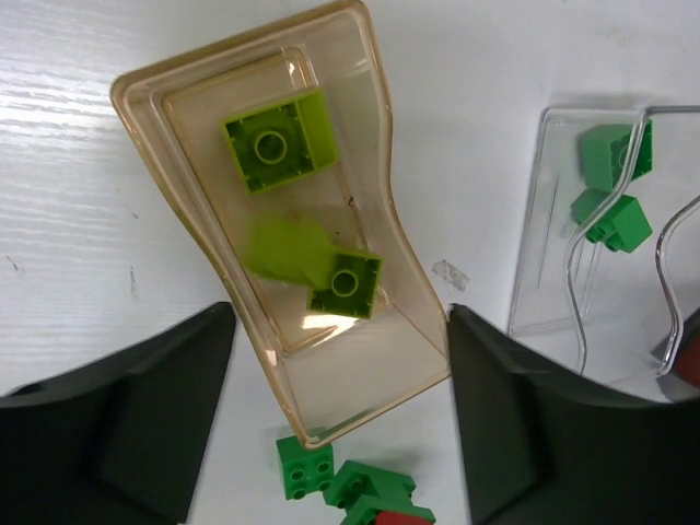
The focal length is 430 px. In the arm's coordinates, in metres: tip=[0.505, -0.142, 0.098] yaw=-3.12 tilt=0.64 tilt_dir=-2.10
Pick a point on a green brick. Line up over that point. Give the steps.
Green brick: pixel (604, 144)
Going straight down, the gripper lands at: (293, 263)
Error right in the picture ≈ 0.182 m
Error up in the picture ≈ 0.050 m
Picture right, in the arm's axes = (cos(yaw), sin(yaw)) = (cos(-3.12), sin(-3.12)) = (-1.000, -0.022)
Picture up, in the arm's axes = (-sin(yaw), cos(yaw)) = (0.022, -1.000)
Move = error right · picture right + error up · picture up = 0.182 · (-1.000, -0.022) + 0.050 · (0.022, -1.000) = (-0.181, -0.054) m
Target = tip + move = (0.505, -0.142) + (-0.181, -0.054) = (0.324, -0.196) m
Length of the move = √((-0.181)² + (-0.054)²) = 0.189 m
Lined up before the move (within 0.02 m)? 0.189 ≥ 0.02, so no
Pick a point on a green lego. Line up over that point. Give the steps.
Green lego: pixel (282, 141)
Going straight down, the gripper lands at: (293, 263)
Error right in the picture ≈ -0.003 m
Error up in the picture ≈ 0.055 m
Picture right, in the arm's axes = (cos(yaw), sin(yaw)) = (cos(-3.12), sin(-3.12)) = (-1.000, -0.022)
Picture up, in the arm's axes = (-sin(yaw), cos(yaw)) = (0.022, -1.000)
Move = error right · picture right + error up · picture up = -0.003 · (-1.000, -0.022) + 0.055 · (0.022, -1.000) = (0.004, -0.055) m
Target = tip + move = (0.505, -0.142) + (0.004, -0.055) = (0.509, -0.197) m
Length of the move = √(0.004² + (-0.055)²) = 0.055 m
Lined up before the move (within 0.02 m)? 0.055 ≥ 0.02, so no
